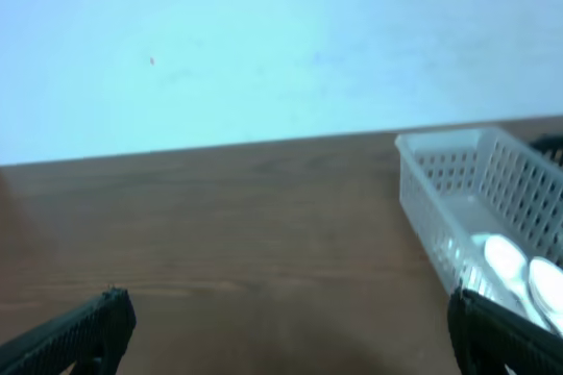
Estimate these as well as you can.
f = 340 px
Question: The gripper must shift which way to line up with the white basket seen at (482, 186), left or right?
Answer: Pretty sure it's right.

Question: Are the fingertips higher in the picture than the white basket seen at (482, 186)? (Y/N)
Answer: N.

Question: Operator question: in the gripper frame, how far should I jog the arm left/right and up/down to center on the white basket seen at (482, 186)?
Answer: Move the gripper 25 centimeters to the right and 12 centimeters down.

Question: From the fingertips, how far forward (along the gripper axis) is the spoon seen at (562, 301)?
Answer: 14 centimeters or so.

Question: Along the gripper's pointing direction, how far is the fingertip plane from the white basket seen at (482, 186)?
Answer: I'd say 32 centimeters.

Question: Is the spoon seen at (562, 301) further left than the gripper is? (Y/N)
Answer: N

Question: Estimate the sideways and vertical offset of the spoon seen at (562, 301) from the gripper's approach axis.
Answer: The in-plane displacement from the gripper axis to the spoon seen at (562, 301) amounts to 23 centimeters to the right and 14 centimeters down.

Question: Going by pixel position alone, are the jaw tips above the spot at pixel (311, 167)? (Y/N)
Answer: N.

